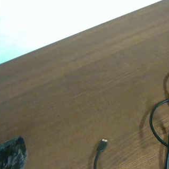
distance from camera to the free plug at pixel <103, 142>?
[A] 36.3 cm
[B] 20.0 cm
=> [A] 36.3 cm
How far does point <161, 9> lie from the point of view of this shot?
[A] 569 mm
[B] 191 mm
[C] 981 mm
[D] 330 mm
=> [A] 569 mm
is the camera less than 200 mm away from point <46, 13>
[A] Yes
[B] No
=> [B] No
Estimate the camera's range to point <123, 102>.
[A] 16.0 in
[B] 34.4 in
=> [A] 16.0 in
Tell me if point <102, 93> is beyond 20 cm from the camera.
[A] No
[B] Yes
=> [B] Yes
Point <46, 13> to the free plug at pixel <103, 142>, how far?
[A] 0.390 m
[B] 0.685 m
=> [A] 0.390 m
